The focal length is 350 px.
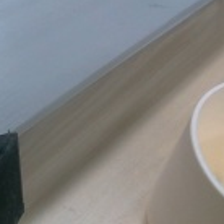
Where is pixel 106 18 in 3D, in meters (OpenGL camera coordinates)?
(-0.005, 0.082, -0.318)

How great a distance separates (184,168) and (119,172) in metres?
0.09

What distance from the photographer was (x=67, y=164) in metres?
0.23

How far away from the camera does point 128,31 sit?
312 millimetres

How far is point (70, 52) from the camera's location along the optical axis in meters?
0.28

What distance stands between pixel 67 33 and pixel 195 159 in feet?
0.63

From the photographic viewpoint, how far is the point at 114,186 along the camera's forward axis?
230 mm

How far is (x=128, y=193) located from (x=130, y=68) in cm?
11.7

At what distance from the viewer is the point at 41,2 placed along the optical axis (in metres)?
0.32

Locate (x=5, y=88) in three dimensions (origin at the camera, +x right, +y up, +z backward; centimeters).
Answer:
(-7.6, 1.7, -25.1)

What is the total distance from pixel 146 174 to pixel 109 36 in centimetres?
12.8

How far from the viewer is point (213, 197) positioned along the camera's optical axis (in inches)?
5.42

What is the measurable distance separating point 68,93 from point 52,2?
0.11 metres

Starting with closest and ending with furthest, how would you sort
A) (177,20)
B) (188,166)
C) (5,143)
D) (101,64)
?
(5,143) → (188,166) → (101,64) → (177,20)

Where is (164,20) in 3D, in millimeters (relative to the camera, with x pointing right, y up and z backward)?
(48, 84, -329)

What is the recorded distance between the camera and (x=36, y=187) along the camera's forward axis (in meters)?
0.22

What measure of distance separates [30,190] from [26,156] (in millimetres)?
26

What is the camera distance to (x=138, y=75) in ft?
0.98

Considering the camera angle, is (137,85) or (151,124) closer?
(151,124)

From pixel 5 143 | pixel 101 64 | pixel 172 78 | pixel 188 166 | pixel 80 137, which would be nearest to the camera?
pixel 5 143

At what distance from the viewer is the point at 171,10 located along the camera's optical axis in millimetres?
341

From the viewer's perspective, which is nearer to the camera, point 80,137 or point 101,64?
point 80,137

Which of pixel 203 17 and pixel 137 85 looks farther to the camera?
pixel 203 17
